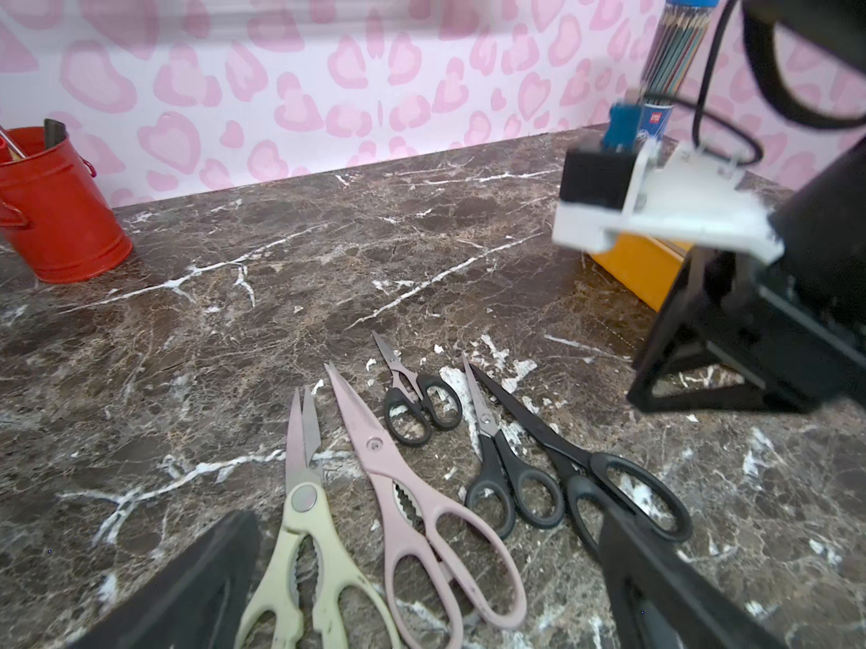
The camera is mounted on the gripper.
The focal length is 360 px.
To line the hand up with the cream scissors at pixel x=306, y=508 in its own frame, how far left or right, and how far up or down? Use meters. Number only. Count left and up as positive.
(0.074, -0.107)
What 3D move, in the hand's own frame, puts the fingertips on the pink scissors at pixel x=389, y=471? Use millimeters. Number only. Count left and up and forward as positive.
(25, -103, 111)
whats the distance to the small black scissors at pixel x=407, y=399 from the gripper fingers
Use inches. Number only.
7.4
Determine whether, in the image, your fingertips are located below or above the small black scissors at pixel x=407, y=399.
Below.
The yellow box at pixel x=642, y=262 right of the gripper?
Yes.
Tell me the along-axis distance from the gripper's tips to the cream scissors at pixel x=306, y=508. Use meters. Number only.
0.088
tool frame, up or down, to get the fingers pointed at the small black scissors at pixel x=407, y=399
down
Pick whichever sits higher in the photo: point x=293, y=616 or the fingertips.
The fingertips.
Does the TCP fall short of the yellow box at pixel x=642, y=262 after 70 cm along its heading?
No.
